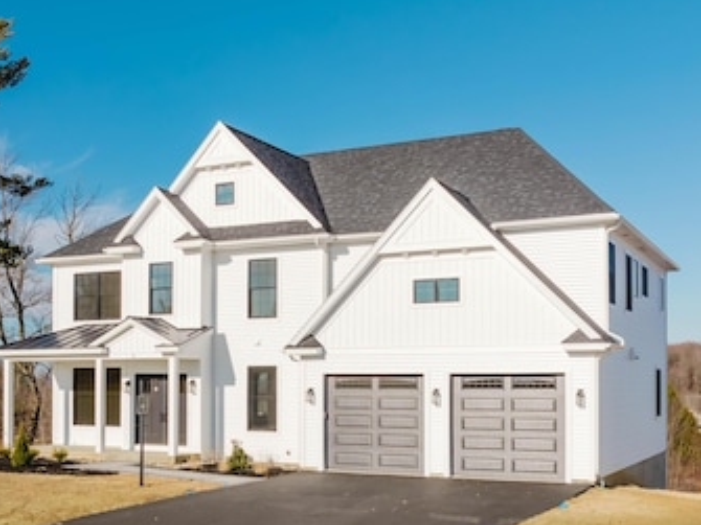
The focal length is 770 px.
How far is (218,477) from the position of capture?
17.1 m

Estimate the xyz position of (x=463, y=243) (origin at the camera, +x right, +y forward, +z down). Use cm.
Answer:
(253, 1785, -38)

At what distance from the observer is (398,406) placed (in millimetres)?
18083

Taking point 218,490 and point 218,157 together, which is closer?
point 218,490

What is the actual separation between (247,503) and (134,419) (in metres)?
9.47

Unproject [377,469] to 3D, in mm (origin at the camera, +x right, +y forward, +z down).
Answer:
(641, 17978, 4934)

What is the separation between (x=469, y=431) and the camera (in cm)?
1739

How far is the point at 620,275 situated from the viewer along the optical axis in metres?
19.8

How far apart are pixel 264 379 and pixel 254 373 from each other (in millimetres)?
373

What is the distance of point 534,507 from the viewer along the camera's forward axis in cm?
1341

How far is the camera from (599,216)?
60.5ft

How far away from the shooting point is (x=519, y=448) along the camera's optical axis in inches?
667

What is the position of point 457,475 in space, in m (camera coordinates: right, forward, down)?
(2.40, 17.21, 4.84)

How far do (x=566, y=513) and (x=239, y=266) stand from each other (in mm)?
12034

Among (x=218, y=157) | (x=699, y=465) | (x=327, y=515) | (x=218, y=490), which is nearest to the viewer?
(x=327, y=515)

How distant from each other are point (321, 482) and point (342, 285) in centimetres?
488

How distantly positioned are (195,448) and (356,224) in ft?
25.1

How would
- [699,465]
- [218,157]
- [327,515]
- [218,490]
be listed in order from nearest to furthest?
1. [327,515]
2. [218,490]
3. [218,157]
4. [699,465]

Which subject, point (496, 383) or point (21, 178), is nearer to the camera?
point (496, 383)

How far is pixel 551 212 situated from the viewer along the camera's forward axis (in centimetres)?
1933

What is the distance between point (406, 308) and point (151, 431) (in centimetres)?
870

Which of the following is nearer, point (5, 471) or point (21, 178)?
point (5, 471)

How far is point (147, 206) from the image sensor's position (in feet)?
74.2
